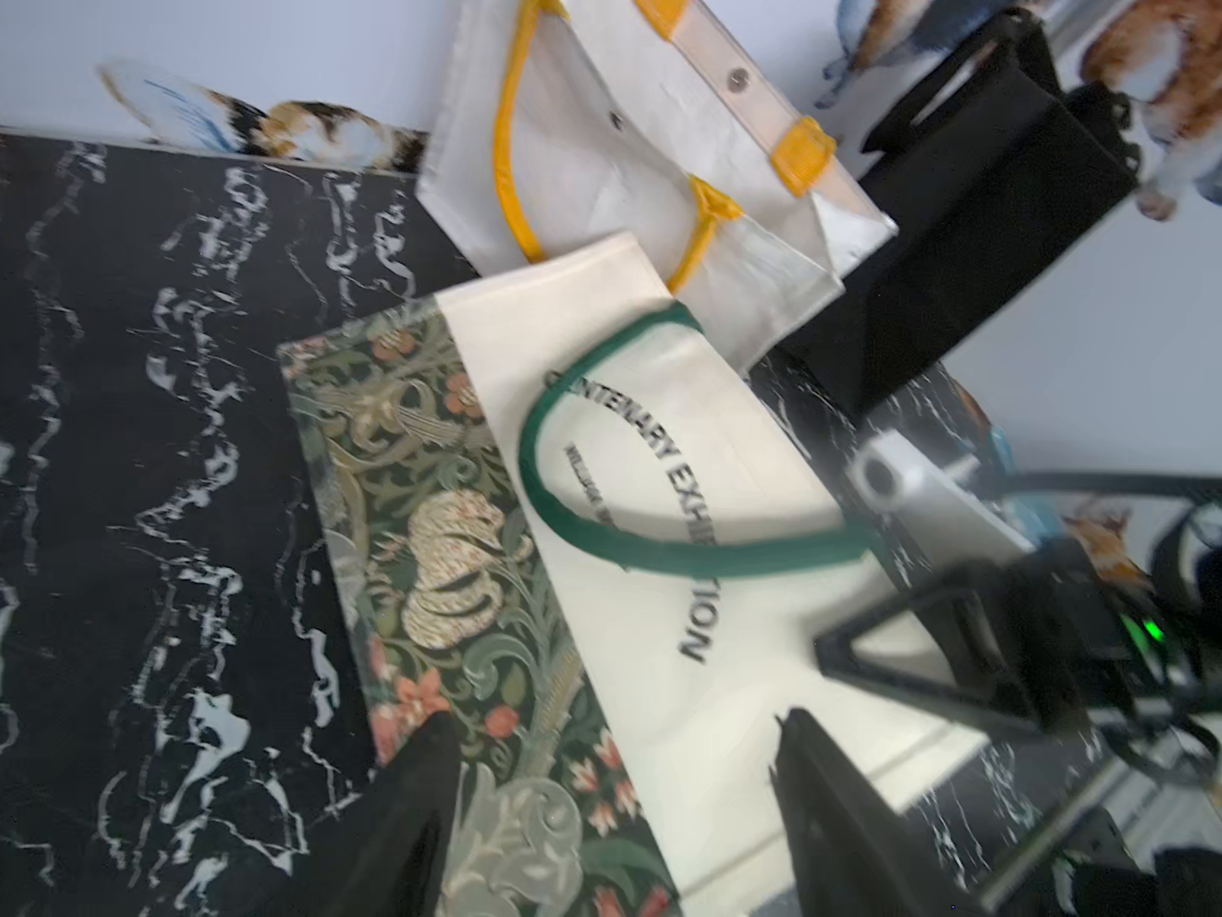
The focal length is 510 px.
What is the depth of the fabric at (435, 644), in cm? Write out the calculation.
Actual size ~ 8.9 cm
Opposite edges: (361, 674), (554, 597)
Apparent size = sqrt((554 - 361)**2 + (674 - 597)**2) = 208 px
Distance = focal length * actual size / apparent size = 510 * 8.9 / 208 = 21.8 cm
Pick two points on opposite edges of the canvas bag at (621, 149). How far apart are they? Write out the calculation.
Actual size ~ 33.8 cm
Opposite edges: (447, 85), (878, 245)
Apparent size = sqrt((878 - 447)**2 + (245 - 85)**2) = 460 px
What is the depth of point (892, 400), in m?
0.659
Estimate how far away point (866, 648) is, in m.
0.221
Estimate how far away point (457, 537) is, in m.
0.250
